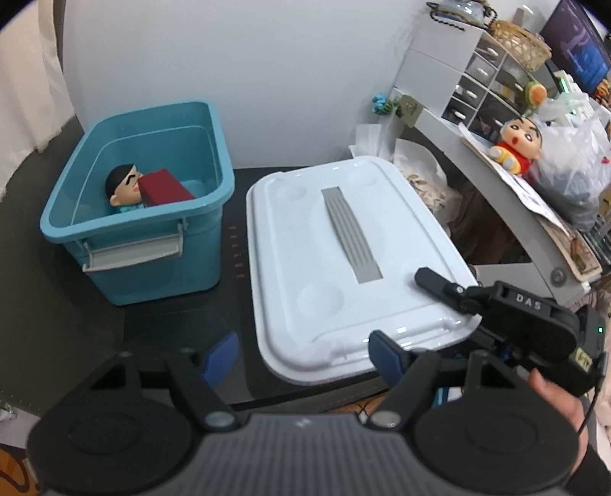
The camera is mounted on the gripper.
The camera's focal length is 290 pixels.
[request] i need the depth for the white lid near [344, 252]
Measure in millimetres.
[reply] approximately 276 mm
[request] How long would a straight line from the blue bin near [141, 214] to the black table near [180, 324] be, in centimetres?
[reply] approximately 15.2 cm
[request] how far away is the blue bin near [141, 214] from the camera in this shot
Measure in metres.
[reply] approximately 0.196 m
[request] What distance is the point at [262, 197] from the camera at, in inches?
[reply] approximately 13.4 in
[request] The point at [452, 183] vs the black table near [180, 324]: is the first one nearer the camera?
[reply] nope
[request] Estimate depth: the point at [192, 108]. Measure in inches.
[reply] approximately 14.6 in
